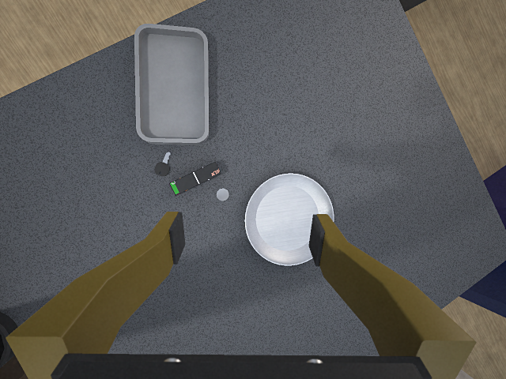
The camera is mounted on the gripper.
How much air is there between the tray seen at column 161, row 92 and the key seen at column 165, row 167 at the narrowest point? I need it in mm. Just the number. 12
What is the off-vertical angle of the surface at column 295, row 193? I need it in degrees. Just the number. 90
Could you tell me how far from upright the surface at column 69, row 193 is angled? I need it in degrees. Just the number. 90
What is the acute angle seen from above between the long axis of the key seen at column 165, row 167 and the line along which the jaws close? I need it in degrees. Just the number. 68
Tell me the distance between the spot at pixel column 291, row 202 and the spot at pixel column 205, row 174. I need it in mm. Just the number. 154
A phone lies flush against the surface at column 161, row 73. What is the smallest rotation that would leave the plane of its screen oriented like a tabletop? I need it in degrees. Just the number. 0
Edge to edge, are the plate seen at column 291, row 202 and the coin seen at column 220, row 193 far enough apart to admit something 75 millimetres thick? no
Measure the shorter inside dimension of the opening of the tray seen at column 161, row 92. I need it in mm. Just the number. 94
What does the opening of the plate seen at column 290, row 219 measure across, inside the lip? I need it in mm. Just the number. 152
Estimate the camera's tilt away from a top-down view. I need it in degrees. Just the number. 10
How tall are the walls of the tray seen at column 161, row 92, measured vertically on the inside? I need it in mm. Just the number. 16
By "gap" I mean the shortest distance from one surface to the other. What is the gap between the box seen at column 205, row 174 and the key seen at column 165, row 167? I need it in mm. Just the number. 14
